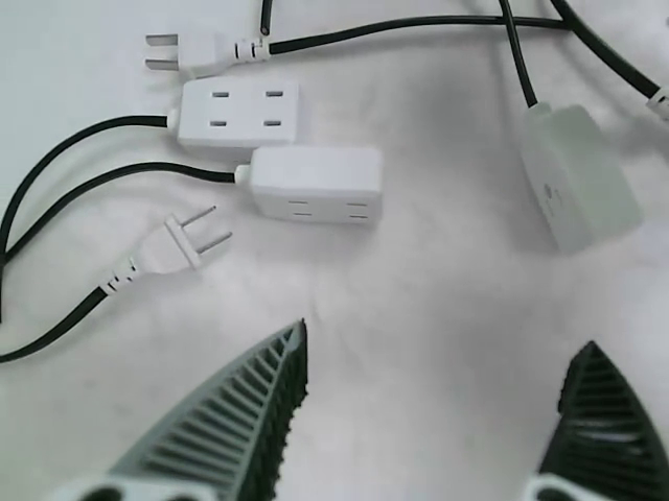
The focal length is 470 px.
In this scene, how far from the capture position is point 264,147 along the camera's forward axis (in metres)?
0.17

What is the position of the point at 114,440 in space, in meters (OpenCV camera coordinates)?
(-0.079, 0.074, 0.180)

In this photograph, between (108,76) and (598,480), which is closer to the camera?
(598,480)

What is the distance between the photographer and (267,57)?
19.0 cm

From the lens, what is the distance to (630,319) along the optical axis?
168 millimetres

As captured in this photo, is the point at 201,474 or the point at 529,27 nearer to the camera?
the point at 201,474

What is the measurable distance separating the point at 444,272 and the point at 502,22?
0.10 metres

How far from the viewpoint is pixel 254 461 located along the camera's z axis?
0.279 ft

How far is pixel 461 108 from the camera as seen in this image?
0.18m

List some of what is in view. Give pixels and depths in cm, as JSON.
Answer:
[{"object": "outlet block", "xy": [315, 185], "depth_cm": 15.7}]

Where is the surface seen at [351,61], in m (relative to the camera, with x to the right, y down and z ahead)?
(0.011, -0.073, 0.188)

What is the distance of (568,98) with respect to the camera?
17.6cm

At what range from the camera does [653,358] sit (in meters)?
0.17

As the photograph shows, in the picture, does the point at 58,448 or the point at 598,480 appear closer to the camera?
the point at 598,480

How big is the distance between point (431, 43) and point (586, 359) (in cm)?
13.1

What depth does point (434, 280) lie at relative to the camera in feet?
0.58

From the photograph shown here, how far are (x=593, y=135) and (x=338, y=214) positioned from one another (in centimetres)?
8.7

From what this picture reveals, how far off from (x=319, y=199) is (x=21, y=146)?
13.3 centimetres
